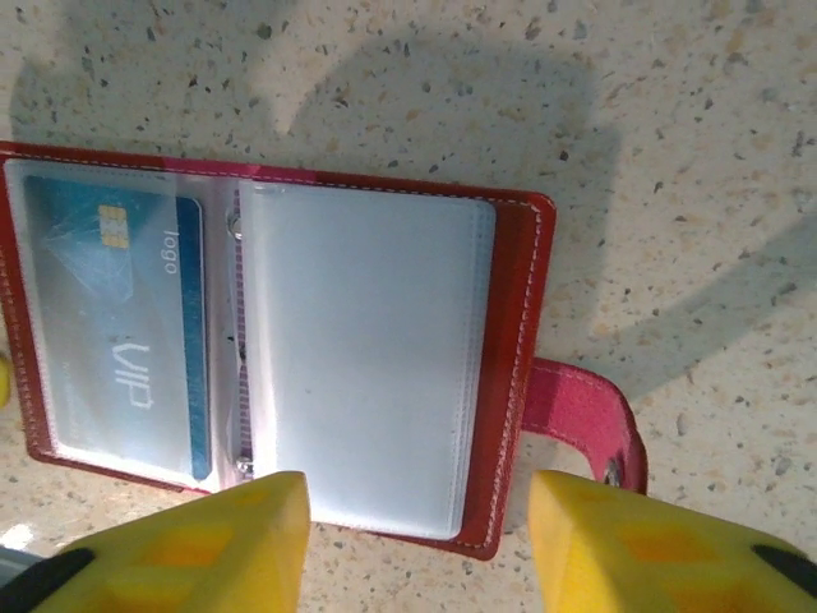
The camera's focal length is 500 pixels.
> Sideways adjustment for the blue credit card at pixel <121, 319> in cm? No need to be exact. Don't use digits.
Eight centimetres left
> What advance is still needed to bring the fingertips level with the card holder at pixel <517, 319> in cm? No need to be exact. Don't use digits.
Four centimetres
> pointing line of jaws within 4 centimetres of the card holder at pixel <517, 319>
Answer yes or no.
Yes
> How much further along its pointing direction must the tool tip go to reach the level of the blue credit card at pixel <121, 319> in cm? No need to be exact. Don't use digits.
Six centimetres
